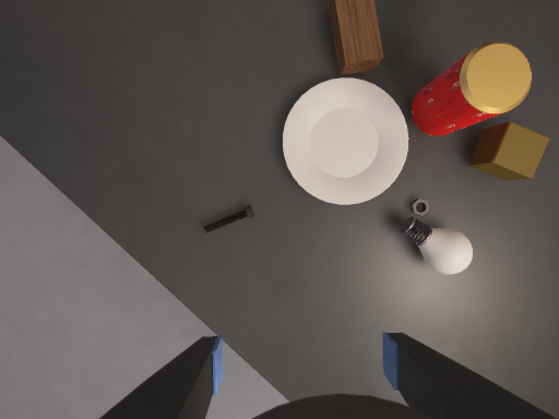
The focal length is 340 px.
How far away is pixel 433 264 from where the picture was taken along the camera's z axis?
0.395 metres

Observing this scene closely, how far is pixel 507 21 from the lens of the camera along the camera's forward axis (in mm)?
423

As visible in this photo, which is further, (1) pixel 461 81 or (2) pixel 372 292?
(2) pixel 372 292

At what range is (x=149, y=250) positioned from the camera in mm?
432

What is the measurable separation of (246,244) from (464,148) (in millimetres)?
305

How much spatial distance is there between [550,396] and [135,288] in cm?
133.6

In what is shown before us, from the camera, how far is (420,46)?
42.3 centimetres

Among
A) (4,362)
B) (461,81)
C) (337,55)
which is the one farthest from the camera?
(4,362)

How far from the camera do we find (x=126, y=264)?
54.20 inches

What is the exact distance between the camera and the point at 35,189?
1.365m

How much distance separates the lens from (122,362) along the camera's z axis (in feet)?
4.566

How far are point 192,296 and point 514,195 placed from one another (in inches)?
17.09

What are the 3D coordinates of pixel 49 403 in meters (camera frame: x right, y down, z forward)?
(-0.956, 0.807, 1.397)

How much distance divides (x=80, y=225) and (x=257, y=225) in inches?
48.21

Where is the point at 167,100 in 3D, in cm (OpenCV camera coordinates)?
(-14.2, -13.8, 42.5)

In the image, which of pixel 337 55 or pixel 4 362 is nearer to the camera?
pixel 337 55

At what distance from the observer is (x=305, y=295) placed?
0.435 m
